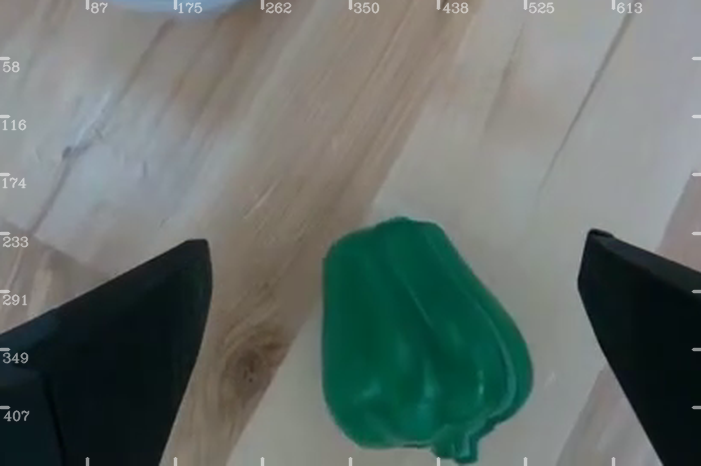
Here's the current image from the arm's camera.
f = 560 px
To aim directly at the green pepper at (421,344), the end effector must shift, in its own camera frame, down.
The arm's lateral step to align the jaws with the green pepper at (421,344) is 8 millimetres to the right.
